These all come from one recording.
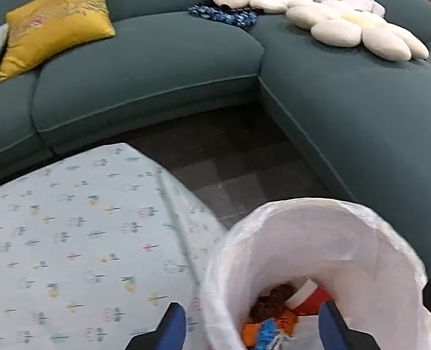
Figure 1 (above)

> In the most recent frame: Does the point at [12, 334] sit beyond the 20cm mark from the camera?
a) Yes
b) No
a)
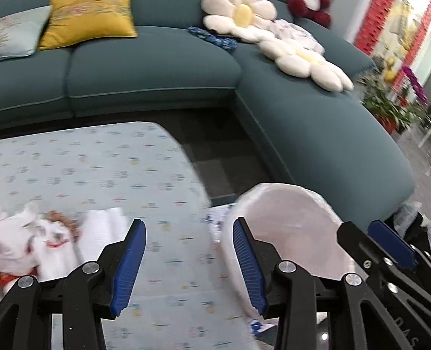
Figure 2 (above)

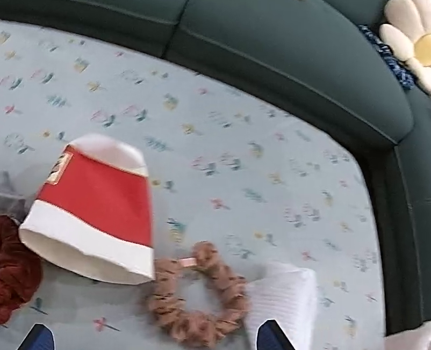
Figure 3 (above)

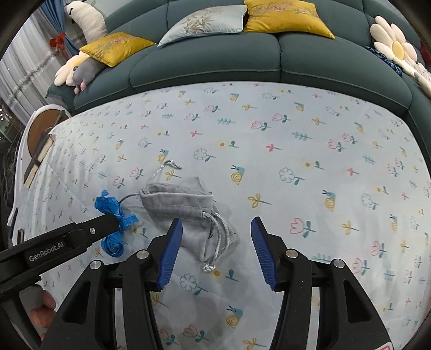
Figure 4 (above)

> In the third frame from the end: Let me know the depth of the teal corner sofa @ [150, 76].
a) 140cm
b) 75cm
b)
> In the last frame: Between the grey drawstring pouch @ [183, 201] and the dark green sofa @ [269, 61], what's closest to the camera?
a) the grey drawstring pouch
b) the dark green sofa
a)
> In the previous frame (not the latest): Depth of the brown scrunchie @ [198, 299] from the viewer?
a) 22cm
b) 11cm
a)
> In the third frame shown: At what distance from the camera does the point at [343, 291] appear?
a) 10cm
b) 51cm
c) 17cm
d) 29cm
d)
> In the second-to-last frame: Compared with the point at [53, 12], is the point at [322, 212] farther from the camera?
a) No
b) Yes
a)
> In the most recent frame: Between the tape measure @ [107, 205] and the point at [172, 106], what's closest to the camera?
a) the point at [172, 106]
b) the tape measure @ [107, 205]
b)
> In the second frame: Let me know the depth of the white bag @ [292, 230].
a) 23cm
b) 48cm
b)
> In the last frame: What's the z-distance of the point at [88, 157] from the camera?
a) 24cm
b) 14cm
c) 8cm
a)
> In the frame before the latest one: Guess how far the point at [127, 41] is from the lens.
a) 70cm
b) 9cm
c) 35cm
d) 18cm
a)
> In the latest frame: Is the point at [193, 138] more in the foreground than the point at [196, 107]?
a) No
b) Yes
b)
